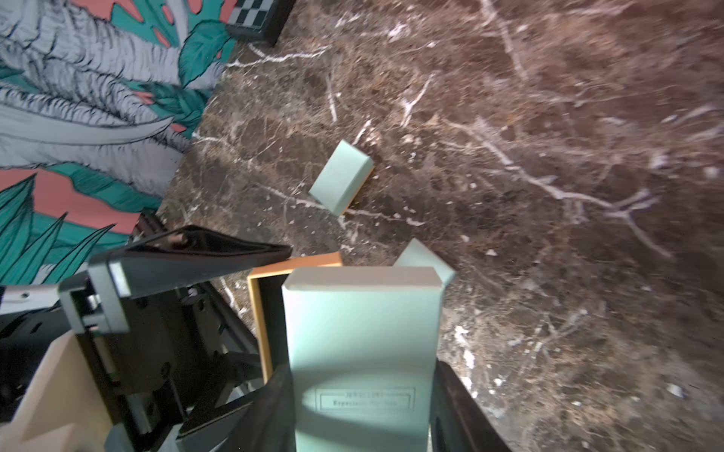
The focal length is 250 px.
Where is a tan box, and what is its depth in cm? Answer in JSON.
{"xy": [267, 277], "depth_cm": 14.4}
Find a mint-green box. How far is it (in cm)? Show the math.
Location: (363, 314)
Opposite edges: (289, 359), (435, 359)
Span in the image = 435 − 289 = 146 px
True span ≈ 5.0 cm
Depth = focal length × true span / span in the image = 250 × 5.0 / 146 = 8.6 cm
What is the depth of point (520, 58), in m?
0.278
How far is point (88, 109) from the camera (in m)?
0.480
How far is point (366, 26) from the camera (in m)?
0.392
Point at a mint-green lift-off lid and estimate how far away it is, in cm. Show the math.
Location: (348, 168)
Opposite edges: (324, 205), (359, 150)
Span in the image = √((359 − 324)² + (205 − 150)²) = 65 px
True span ≈ 7.9 cm
Depth = focal length × true span / span in the image = 250 × 7.9 / 65 = 30.4 cm
